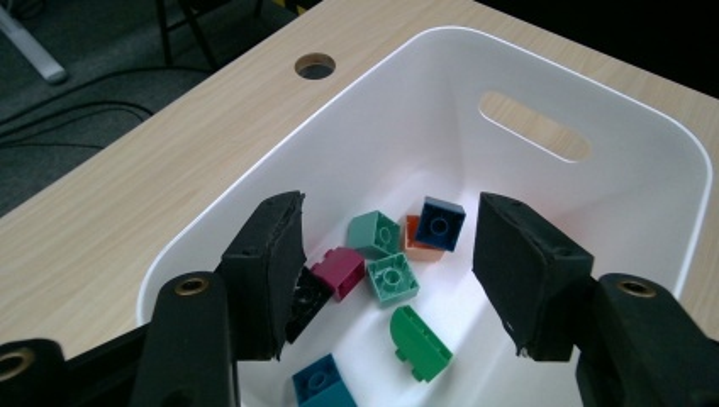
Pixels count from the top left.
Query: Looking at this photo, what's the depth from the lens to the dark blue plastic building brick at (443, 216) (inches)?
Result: approximately 10.9 in
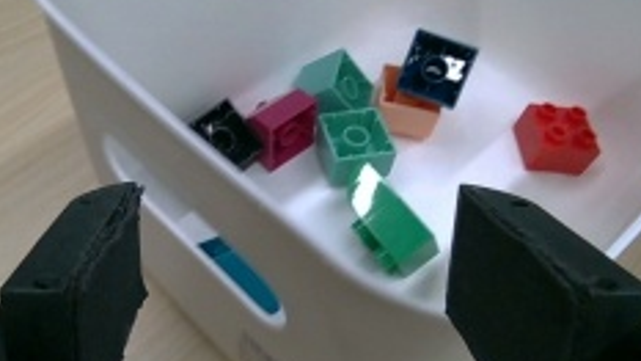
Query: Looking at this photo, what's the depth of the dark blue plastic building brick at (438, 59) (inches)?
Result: approximately 11.7 in
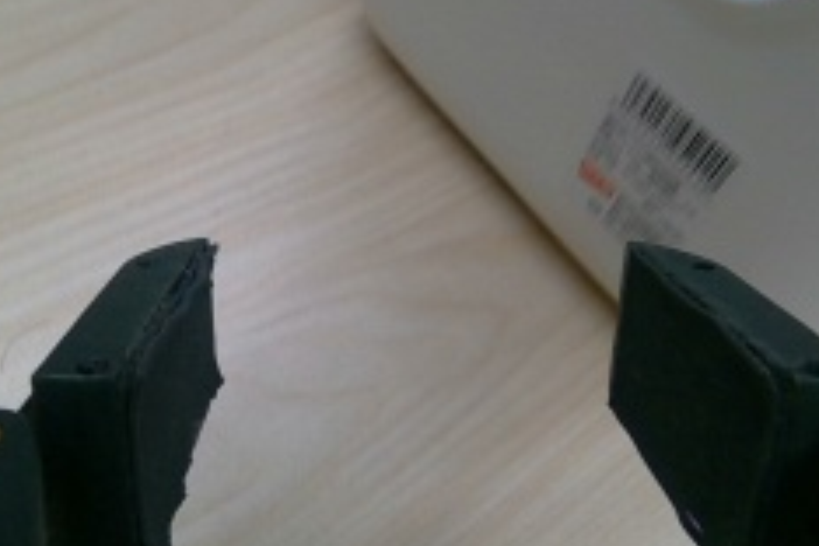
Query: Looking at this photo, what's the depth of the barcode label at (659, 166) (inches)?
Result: approximately 5.6 in
